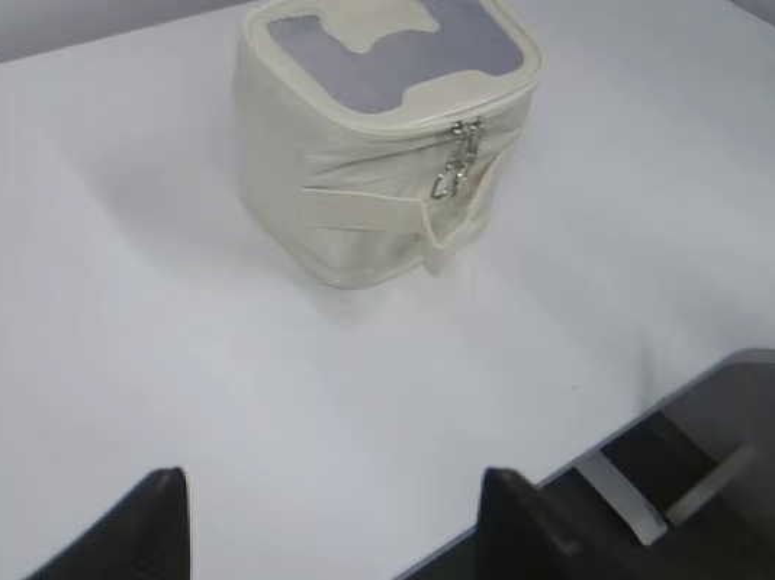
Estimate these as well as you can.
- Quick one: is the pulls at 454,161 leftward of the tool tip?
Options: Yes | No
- No
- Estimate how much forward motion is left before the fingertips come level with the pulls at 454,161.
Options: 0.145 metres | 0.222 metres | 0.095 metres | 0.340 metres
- 0.340 metres
